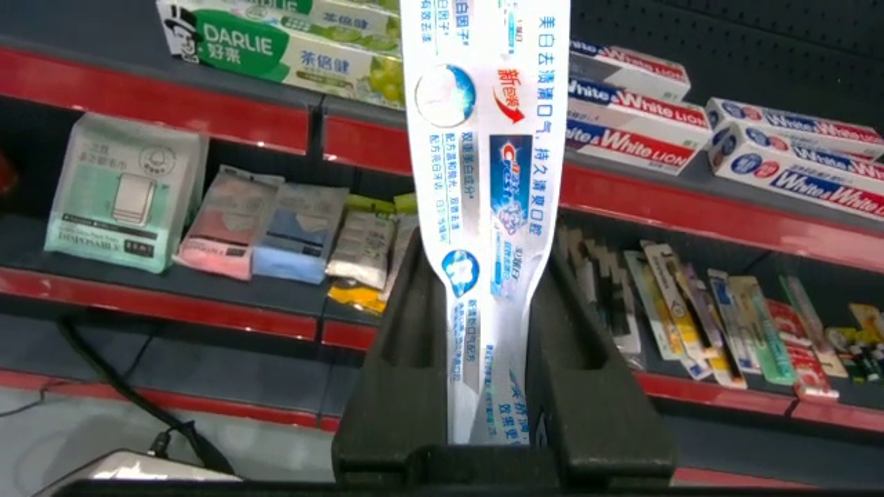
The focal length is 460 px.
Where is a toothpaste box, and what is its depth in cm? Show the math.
Position in the image: (637, 130)
Opposite edges: (627, 163), (643, 95)
Span in the image = sqrt((643 - 627)**2 + (163 - 95)**2) = 70 px
True span ~ 6.2 cm
Distance from the camera = focal length * true span / span in the image = 460 * 6.2 / 70 = 40.7 cm
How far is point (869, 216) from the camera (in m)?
0.474
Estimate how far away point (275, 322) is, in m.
0.748
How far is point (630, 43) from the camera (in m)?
0.613
